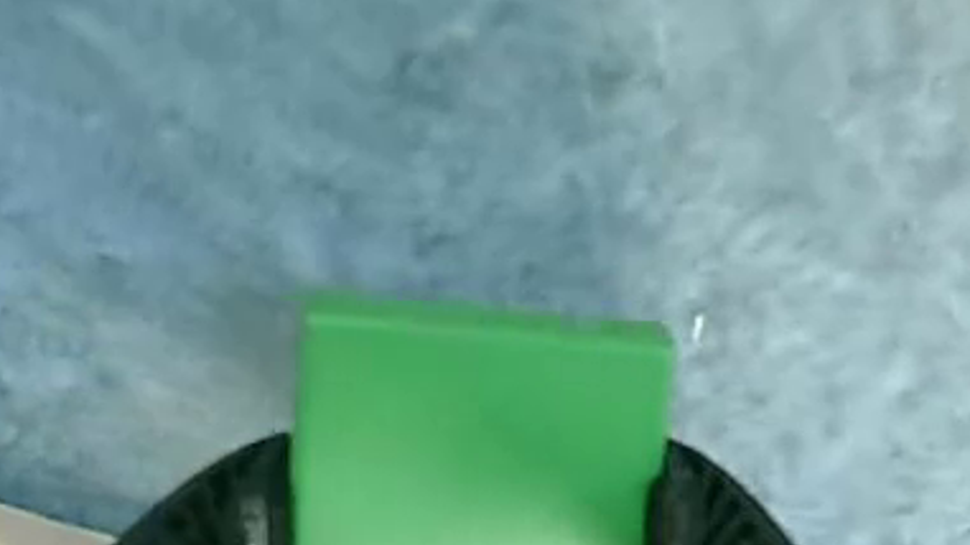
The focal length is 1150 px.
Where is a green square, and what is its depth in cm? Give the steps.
Position in the image: (474, 449)
Endpoints: (290, 469), (645, 501)
Span in the image = sqrt((645 - 290)^2 + (501 - 469)^2) = 356 px
Actual span ≈ 3.4 cm
Depth = focal length * actual span / span in the image = 1150 * 3.4 / 356 = 11.0 cm
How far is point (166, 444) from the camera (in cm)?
13.7
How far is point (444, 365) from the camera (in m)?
0.109
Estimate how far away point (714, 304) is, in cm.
13.8
